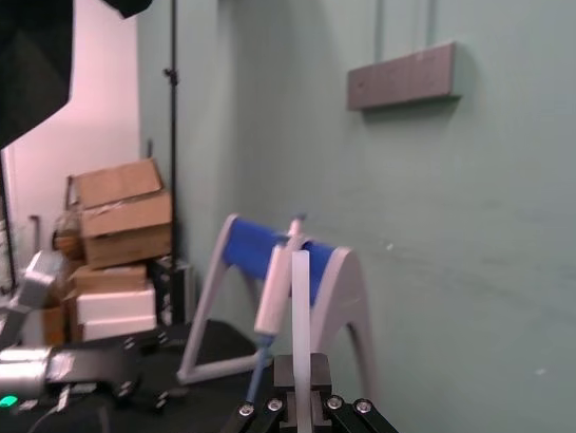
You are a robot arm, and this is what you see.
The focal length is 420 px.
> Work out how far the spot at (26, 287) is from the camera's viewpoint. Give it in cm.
approximately 37.5 centimeters
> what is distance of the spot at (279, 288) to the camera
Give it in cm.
approximately 48.4 centimeters
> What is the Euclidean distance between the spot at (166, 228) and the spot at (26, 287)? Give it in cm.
approximately 155.0 centimeters
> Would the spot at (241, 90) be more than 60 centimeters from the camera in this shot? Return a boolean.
true
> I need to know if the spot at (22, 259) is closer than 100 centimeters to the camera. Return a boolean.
false
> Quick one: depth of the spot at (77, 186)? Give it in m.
approximately 1.745 meters
